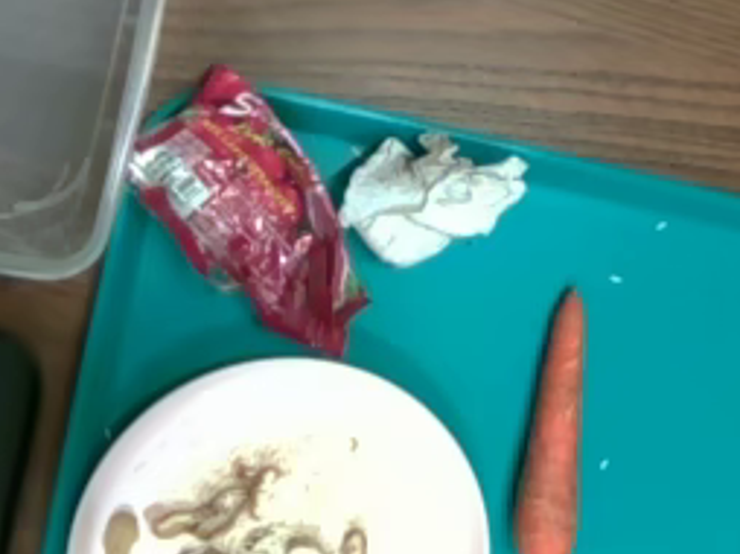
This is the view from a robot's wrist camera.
Pushing it toward the image centre, which direction does the red wrapper go: left or right? right
Should a rope on the red wrapper be pulled rightwards to centre it in the frame? yes
